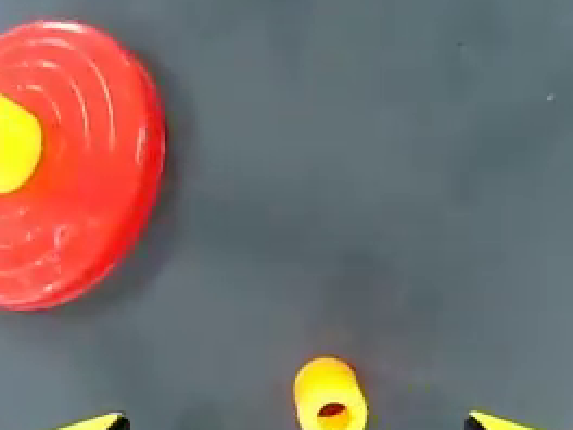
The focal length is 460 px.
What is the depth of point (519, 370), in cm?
23.7
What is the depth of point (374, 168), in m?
0.24
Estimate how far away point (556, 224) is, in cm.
24.1
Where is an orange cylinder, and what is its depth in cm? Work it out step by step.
Location: (330, 407)
Edges: (296, 401), (365, 401)
Span in the image = 365 - 296 = 69 px
Real span ≈ 2.9 cm
Depth = focal length × real span / span in the image = 460 × 2.9 / 69 = 19.3 cm
